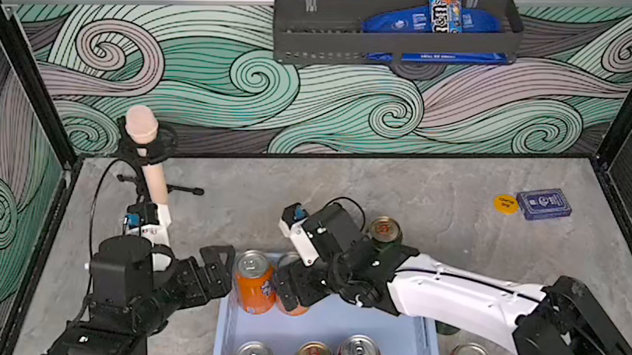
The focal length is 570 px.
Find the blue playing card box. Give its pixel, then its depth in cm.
(549, 202), 113.3 cm
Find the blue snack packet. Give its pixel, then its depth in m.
(446, 10), 0.919 m
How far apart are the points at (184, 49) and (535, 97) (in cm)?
71.7
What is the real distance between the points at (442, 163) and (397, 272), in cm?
63.6
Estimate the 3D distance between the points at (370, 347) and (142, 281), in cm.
36.6
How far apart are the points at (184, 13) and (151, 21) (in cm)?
6.3
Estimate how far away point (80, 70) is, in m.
1.116
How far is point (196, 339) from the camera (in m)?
0.962
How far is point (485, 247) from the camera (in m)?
1.085
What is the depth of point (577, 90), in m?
1.181
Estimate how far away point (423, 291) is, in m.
0.637
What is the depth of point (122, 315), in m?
0.605
